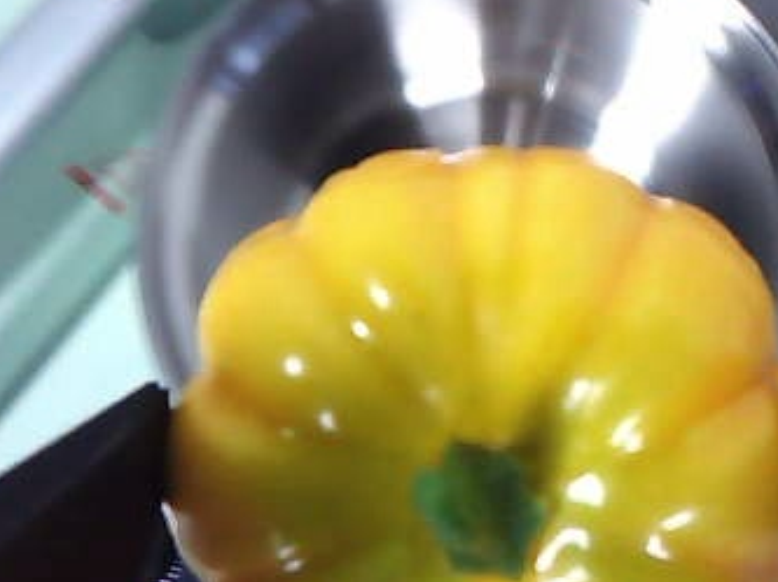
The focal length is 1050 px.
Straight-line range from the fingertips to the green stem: 25 mm.
